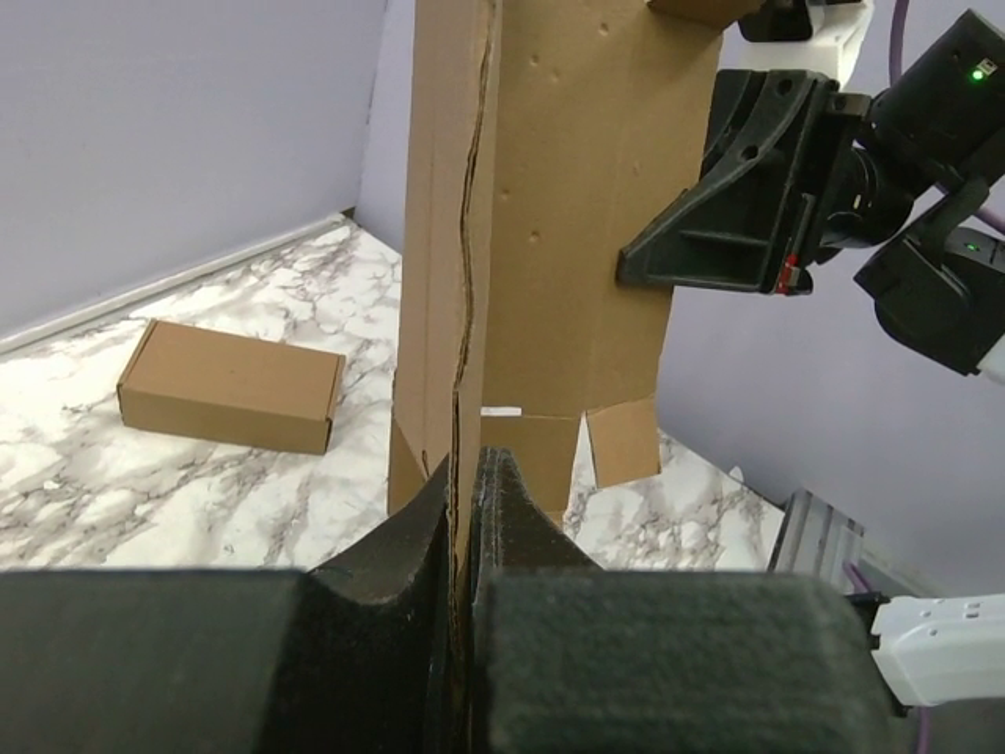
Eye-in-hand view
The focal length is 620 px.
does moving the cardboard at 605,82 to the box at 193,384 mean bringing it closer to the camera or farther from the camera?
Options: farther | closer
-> farther
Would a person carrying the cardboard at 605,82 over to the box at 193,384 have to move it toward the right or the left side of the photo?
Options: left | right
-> left
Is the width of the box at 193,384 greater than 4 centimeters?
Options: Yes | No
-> Yes
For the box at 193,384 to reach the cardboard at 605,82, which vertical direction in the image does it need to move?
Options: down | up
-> up
